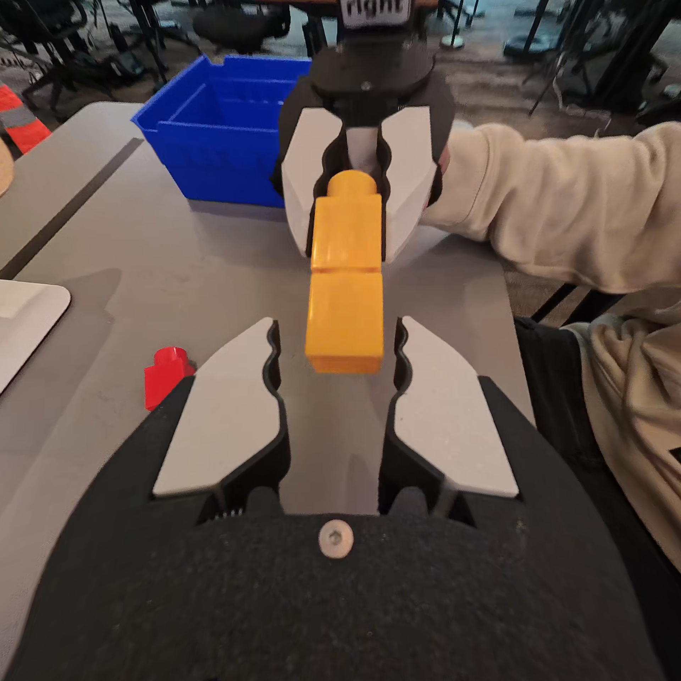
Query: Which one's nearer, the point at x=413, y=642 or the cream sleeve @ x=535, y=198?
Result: the point at x=413, y=642
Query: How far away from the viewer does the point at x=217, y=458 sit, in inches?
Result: 2.6 inches
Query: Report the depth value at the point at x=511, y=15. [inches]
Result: 129.8 inches
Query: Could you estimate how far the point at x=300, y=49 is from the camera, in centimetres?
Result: 272.7 centimetres
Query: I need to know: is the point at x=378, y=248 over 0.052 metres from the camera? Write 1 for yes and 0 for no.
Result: 1
